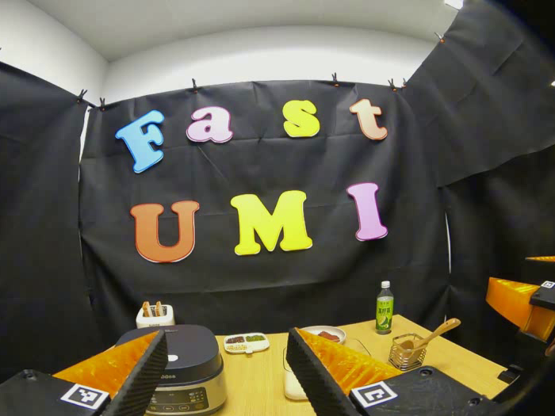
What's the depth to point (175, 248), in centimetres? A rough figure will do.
98 cm

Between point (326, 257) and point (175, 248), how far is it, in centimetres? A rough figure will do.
64 cm

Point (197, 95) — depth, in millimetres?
1171 mm

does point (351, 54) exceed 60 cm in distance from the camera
yes

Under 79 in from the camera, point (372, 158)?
yes

